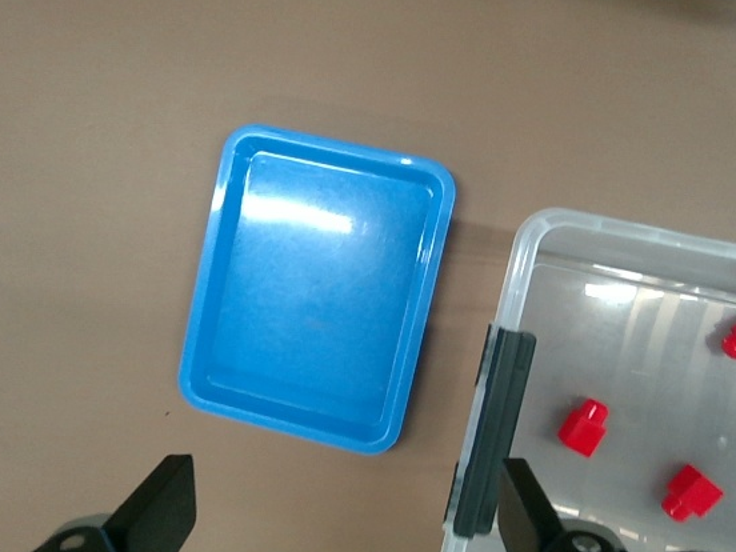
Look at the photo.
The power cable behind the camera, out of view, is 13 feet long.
Q1. What distance separates the surface at (168,394) from the camera, in centimetres? A rough figure will do.
A1. About 63 cm.

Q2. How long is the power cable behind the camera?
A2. 13 feet

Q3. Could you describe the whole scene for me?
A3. A shiny, rectangular tray lies on a plain brownish surface with nothing in it. To its right, partly out of frame, is a see-through plastic container with a dark grey clip on its side and some small red pieces inside. Two black gripper fingers reach in from the bottom of the view.

Q4. Between the surface at (158,290) and the blue tray at (315,300), how far is it, in centimetres? A rough figure will do.
A4. About 19 cm.

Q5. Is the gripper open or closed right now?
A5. The gripper is open.

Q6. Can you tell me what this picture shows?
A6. An empty blue tray sits on a tan surface beside a clear plastic container holding a few small red pieces, with dark gripper fingers at the bottom edge.

